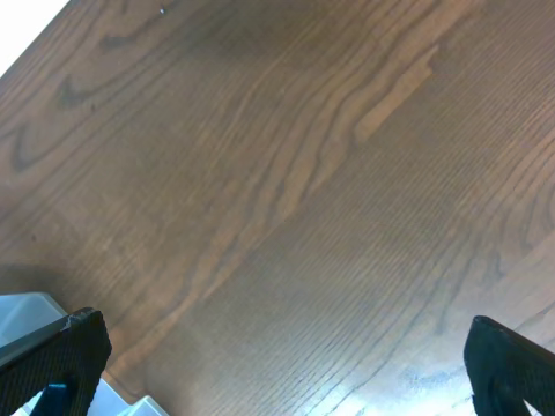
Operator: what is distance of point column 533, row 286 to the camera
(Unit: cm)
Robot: 33.7
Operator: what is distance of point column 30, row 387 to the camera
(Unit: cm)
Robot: 7.1
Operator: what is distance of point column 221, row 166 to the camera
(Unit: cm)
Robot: 38.4
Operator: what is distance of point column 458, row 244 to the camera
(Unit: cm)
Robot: 34.8
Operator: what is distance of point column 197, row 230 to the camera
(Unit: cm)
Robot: 38.5
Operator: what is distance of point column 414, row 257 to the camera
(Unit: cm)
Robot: 35.3
